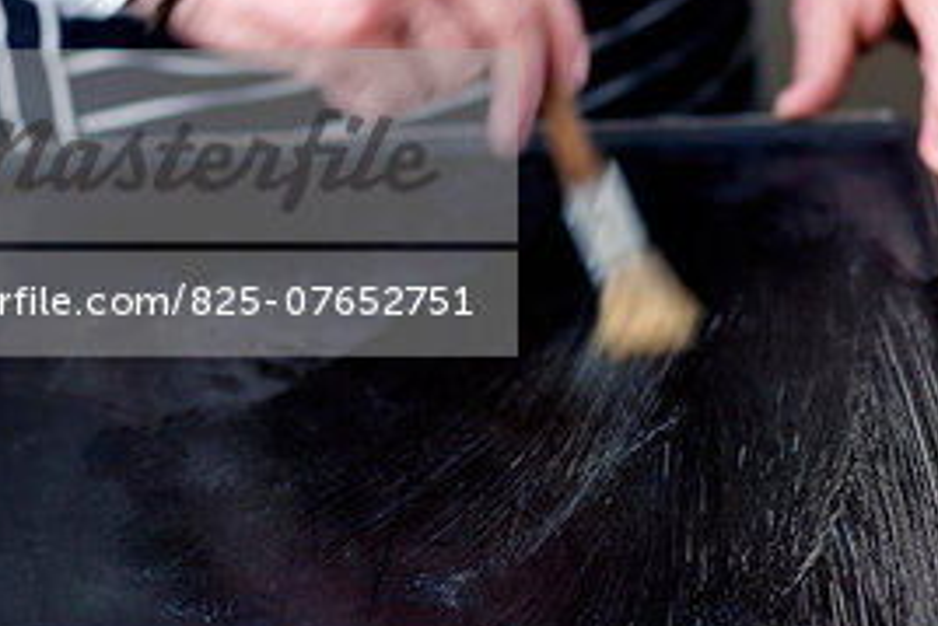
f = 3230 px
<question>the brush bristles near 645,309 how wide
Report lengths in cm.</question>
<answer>3.4 centimeters</answer>
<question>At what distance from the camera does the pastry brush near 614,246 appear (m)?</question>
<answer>1.070 meters</answer>
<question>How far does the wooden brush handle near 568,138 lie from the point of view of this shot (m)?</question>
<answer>1.061 meters</answer>
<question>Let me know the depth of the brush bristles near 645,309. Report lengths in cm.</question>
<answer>104.6 centimeters</answer>
